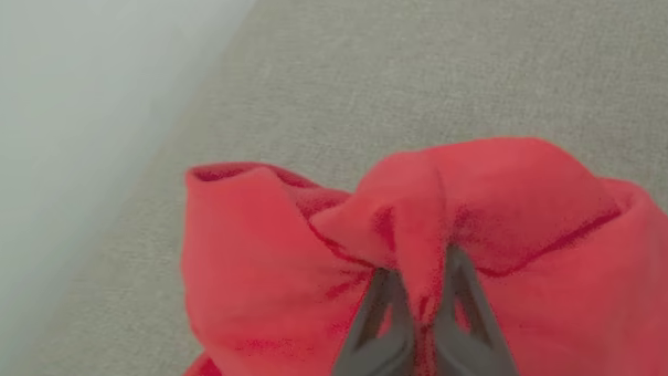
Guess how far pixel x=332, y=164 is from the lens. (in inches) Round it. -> 14 in
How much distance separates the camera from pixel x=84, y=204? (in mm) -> 563 mm
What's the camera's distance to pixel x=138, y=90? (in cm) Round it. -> 58 cm
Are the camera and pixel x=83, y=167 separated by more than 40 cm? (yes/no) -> Yes
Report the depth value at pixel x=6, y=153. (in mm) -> 495 mm
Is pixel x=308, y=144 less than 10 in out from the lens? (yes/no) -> No
